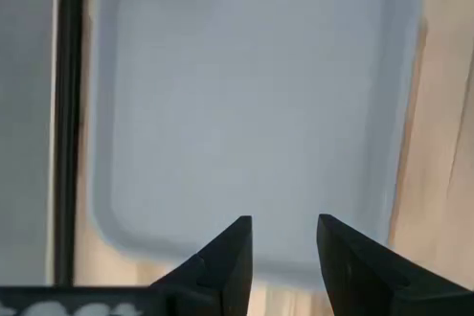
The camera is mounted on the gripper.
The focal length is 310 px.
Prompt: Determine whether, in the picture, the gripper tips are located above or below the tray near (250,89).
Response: below

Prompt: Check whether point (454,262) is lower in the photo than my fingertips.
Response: yes

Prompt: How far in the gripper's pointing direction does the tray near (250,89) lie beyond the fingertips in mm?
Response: 259

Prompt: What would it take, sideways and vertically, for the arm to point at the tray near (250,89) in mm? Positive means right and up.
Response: [-22, 28]

